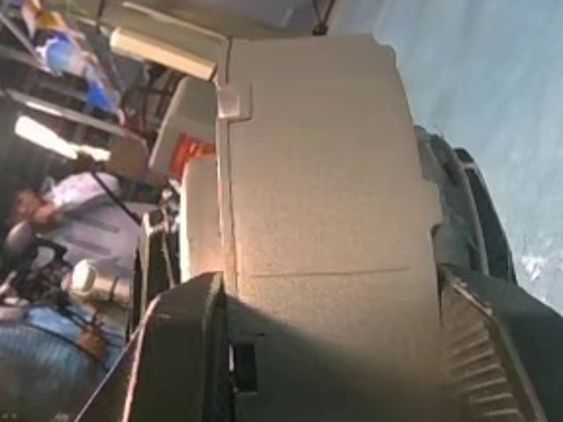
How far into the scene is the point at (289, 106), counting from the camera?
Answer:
Approximately 0.105 m.
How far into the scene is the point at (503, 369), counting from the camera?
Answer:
Approximately 0.075 m.
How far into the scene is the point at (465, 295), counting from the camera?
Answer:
Approximately 0.086 m.
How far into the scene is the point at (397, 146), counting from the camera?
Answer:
Approximately 0.102 m.
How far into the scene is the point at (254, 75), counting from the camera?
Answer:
Approximately 0.108 m.
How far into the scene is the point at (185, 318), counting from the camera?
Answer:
Approximately 0.082 m.
